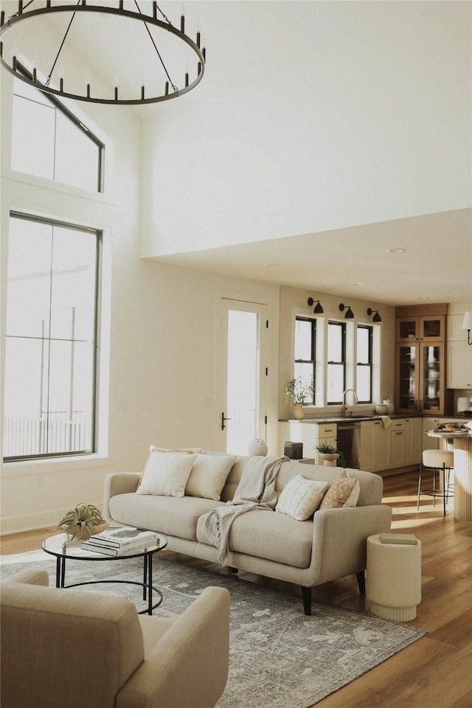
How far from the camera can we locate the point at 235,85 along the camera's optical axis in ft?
18.7

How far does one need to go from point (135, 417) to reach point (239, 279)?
221cm

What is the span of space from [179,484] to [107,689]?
3.19 m

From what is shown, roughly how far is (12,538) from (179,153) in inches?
151

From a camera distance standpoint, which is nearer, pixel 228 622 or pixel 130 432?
pixel 228 622

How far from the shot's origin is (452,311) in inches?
386

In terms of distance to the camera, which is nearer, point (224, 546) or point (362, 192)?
point (224, 546)

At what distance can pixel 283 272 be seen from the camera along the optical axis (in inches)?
284

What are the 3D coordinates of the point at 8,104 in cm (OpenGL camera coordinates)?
(-195, 214, -550)

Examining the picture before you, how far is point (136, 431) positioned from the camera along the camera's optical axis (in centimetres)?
646

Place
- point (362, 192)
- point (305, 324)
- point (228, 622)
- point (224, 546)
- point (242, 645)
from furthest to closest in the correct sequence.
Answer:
1. point (305, 324)
2. point (362, 192)
3. point (224, 546)
4. point (242, 645)
5. point (228, 622)

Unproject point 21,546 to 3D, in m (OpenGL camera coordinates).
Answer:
(-1.70, -1.52, -5.07)

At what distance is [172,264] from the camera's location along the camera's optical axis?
684 centimetres

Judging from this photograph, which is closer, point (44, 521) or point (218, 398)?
point (44, 521)

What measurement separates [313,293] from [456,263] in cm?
260

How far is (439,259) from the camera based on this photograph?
6.29m

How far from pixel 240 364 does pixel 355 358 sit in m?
2.59

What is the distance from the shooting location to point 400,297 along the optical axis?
30.7 feet

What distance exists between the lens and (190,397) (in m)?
7.00

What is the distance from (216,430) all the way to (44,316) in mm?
2436

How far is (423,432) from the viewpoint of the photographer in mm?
9984

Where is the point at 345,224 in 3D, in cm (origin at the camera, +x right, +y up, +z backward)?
(85, 100, -496)

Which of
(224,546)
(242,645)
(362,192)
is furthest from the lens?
(362,192)
